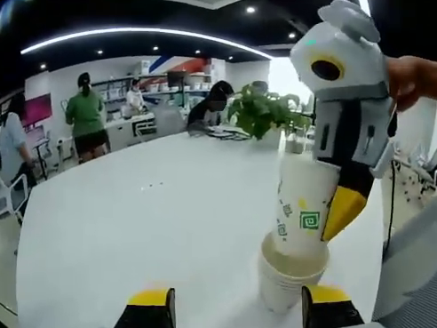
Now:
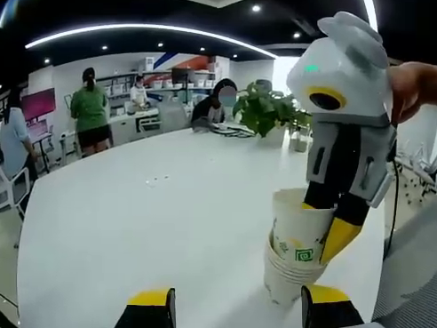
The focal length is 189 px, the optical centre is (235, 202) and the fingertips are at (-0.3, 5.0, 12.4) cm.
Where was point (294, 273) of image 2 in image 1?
[289, 280]
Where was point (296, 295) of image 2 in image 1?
[291, 303]
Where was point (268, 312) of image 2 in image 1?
[264, 319]
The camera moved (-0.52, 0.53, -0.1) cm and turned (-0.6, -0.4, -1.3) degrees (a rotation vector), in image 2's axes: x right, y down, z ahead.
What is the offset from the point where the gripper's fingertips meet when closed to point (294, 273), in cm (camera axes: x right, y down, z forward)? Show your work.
In image 1: (289, 280)
Lens distortion: too large to triangulate
Depth by eye ≈ 17.6 cm
Right of the camera ≈ 6.0 cm
Down from the camera ≈ 7.3 cm
Offset = (right, down, depth) − fingertips = (6.0, 7.3, 17.6) − (-0.3, 5.0, 12.4) = (6.3, 2.3, 5.2) cm
Is that point where the fingertips would close? no
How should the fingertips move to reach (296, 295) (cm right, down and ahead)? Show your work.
In image 1: (291, 303)
Lens distortion: too large to triangulate
Depth by eye ≈ 20.4 cm
Right of the camera ≈ 7.5 cm
Down from the camera ≈ 11.5 cm
Offset = (right, down, depth) − fingertips = (7.5, 11.5, 20.4) − (-0.3, 5.0, 12.4) = (7.8, 6.5, 8.0) cm
Is that point where the fingertips would close? no
